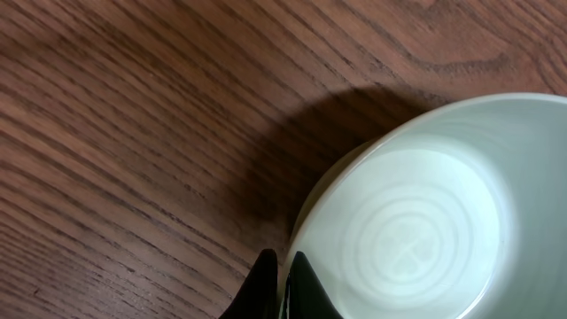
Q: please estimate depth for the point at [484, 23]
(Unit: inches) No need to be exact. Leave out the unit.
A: 4
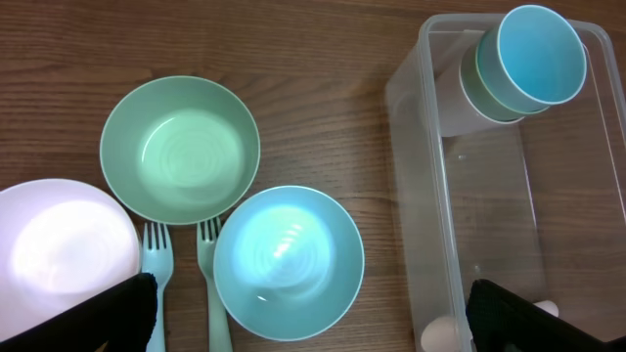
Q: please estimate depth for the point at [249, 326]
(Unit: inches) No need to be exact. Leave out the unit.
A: 9
